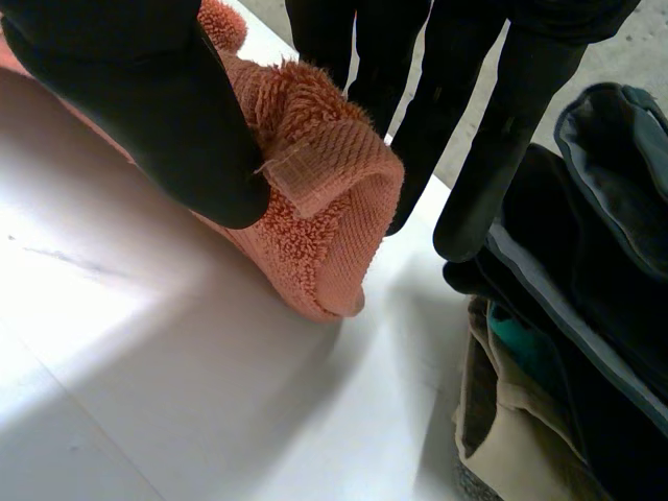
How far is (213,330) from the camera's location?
199 mm

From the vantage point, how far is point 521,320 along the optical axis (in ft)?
0.65

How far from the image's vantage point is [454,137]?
589 mm

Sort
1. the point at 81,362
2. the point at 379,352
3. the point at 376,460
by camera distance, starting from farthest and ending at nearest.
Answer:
the point at 379,352 → the point at 376,460 → the point at 81,362

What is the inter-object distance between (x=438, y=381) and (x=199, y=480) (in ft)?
0.56

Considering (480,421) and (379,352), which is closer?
(480,421)

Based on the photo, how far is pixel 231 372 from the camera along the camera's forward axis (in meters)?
0.19

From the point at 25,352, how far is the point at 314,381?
0.13 m

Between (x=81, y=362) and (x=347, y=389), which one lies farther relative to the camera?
(x=347, y=389)

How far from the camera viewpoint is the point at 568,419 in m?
0.18

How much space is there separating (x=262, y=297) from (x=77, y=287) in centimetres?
8.9

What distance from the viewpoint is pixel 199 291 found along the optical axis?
8.18 inches

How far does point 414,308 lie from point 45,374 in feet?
0.78

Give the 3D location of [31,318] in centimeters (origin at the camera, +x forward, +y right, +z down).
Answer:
(15.8, -11.6, 2.8)

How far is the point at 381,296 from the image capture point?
11.84 inches

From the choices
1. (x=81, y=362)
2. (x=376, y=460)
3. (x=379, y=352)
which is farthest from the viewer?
(x=379, y=352)

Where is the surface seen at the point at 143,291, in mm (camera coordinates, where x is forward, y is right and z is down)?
(191, -87, 21)

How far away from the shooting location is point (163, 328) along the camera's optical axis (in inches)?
7.30

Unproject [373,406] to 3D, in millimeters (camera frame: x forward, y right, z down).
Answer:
(226, 24, 88)

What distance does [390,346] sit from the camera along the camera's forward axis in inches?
10.60

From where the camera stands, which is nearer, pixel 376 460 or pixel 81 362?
pixel 81 362

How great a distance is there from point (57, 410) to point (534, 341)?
0.20 metres

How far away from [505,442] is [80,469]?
15.7cm
